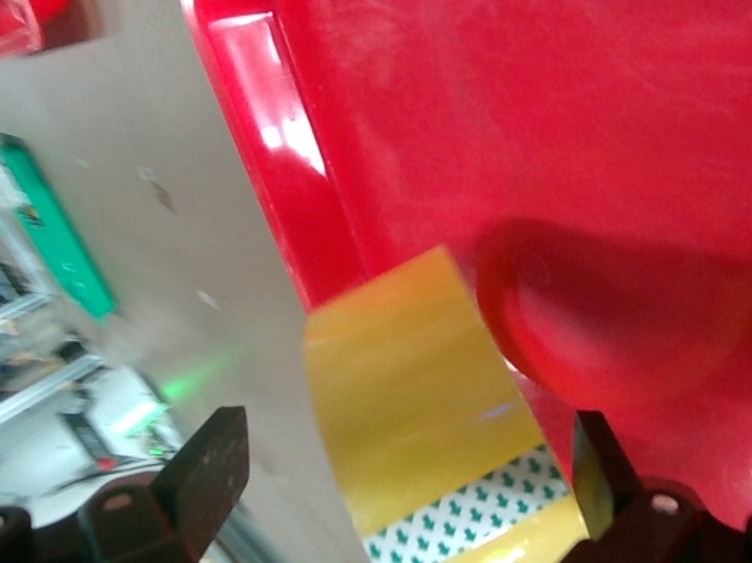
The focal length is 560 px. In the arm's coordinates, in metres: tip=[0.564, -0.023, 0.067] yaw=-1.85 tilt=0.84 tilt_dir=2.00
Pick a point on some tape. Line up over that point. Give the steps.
Tape: at (408, 419)
Spot straight below the gripper: (416, 423)
Offset right in the image ≈ 0.002 m
Offset up in the image ≈ 0.010 m
Image right, in the arm's axes = (cos(yaw), sin(yaw)) = (cos(-1.85), sin(-1.85)) = (-0.276, -0.961)
Image up, in the arm's axes = (-sin(yaw), cos(yaw)) = (0.961, -0.276)
Move = offset right × image right + offset up × image up = 0.002 × (-0.276, -0.961) + 0.010 × (0.961, -0.276) = (0.009, -0.005) m
New position = tip + move = (0.564, -0.023) + (0.009, -0.005) = (0.573, -0.028) m
Length of the move = √(0.009² + (-0.005)²) = 0.010 m
Lined up to begin with (within 0.02 m)? 0.010 < 0.02, so yes
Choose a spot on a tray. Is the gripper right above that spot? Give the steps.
Tray: at (636, 90)
Spot straight below the gripper: (416, 423)
Offset right in the image ≈ 0.021 m
Offset up in the image ≈ 0.086 m
Image right, in the arm's axes = (cos(yaw), sin(yaw)) = (cos(-1.85), sin(-1.85)) = (-0.276, -0.961)
Image up, in the arm's axes = (-sin(yaw), cos(yaw)) = (0.961, -0.276)
Move = offset right × image right + offset up × image up = 0.021 × (-0.276, -0.961) + 0.086 × (0.961, -0.276) = (0.077, -0.044) m
New position = tip + move = (0.564, -0.023) + (0.077, -0.044) = (0.641, -0.067) m
Length of the move = √(0.077² + (-0.044)²) = 0.089 m
Lined up (within 0.02 m)? 0.089 ≥ 0.02, so no
